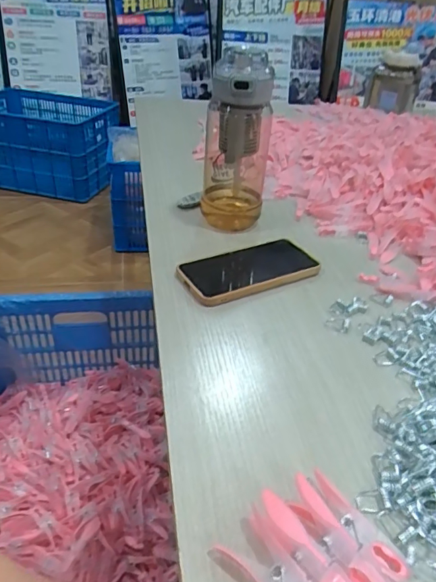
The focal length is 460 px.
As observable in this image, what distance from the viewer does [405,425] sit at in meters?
0.36

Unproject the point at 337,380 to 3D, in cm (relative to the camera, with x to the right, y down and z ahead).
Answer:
(10.5, 7.8, 40.3)

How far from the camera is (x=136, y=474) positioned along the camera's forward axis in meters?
0.81

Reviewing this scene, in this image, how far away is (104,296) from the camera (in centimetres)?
103.8

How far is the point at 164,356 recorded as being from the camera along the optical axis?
415 millimetres

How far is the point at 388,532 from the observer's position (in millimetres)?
296

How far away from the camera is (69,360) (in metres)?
1.12

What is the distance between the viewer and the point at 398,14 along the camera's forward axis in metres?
2.23

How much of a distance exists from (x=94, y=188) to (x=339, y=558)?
2.25 meters

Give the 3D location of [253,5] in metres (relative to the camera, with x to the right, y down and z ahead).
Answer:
(0.174, -1.401, 2.261)

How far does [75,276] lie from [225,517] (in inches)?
61.72

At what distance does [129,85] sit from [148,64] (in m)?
0.16

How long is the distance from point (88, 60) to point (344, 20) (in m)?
1.36

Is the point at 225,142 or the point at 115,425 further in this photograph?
the point at 115,425

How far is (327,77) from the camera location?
237.1 cm

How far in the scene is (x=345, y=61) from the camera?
2.31 m

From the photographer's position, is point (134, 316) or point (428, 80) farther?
point (428, 80)

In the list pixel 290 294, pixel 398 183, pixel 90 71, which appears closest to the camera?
pixel 290 294

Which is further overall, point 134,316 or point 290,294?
point 134,316

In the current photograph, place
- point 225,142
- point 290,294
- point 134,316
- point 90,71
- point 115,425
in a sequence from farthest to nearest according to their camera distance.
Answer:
point 90,71 > point 134,316 > point 115,425 > point 225,142 > point 290,294

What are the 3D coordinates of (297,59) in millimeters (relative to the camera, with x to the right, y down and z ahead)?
(414, -1201, 2390)

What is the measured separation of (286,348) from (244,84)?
28.6cm

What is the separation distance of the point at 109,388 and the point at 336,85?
1.99 metres
